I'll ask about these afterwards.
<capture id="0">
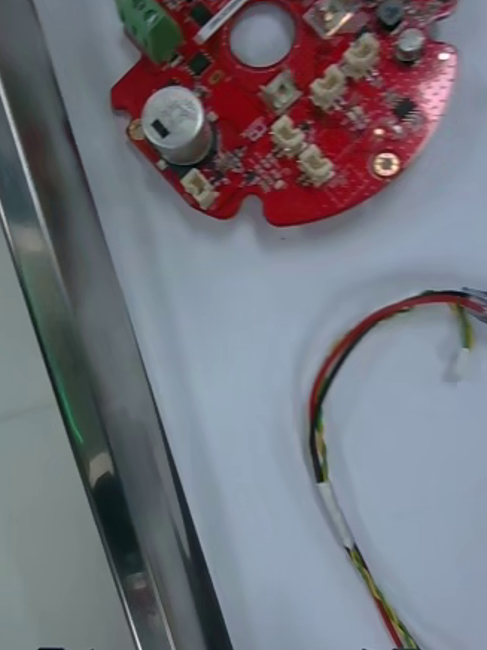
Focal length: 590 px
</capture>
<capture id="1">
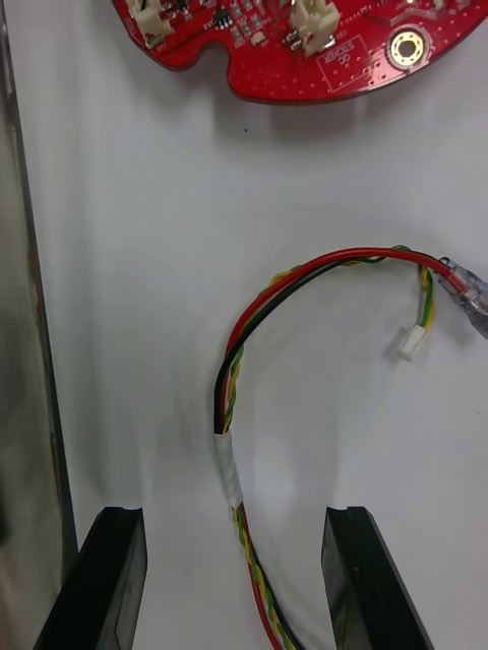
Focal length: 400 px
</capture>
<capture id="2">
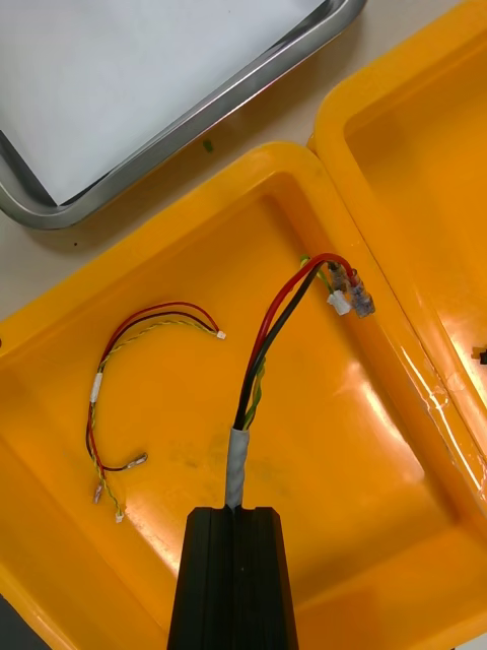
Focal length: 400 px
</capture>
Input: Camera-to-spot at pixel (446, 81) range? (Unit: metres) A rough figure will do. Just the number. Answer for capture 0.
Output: 0.16
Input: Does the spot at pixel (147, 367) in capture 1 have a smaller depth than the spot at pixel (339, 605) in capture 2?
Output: yes
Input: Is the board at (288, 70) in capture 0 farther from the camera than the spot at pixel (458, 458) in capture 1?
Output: yes
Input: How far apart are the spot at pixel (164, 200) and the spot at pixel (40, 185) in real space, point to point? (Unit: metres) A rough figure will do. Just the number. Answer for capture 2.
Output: 0.08
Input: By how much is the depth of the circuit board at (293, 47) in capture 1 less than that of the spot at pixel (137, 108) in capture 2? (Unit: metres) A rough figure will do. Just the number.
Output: 0.18
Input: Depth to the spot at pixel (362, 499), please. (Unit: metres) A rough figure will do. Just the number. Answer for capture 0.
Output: 0.18
